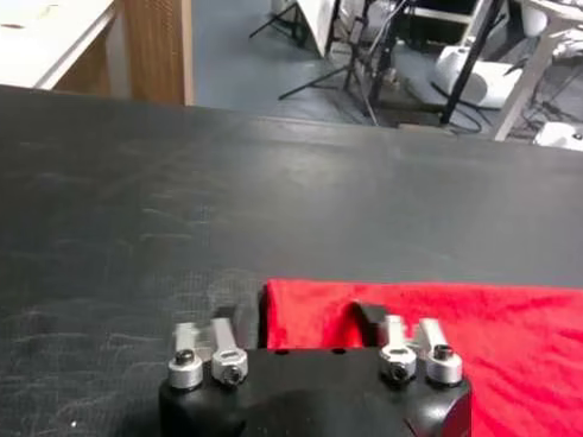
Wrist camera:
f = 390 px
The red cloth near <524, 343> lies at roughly twenty-four centimetres from the camera.
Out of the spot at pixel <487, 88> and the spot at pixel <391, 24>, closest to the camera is the spot at pixel <391, 24>.
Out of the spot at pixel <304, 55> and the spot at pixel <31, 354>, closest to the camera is the spot at pixel <31, 354>.
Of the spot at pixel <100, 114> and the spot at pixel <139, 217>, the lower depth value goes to the spot at pixel <139, 217>.
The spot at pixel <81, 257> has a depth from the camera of twenty-three centimetres.
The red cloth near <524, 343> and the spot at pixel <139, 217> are twenty-six centimetres apart.
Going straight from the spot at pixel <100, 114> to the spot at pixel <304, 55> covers two hundred seventy-one centimetres.
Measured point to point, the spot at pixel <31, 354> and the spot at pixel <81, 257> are six centimetres apart.
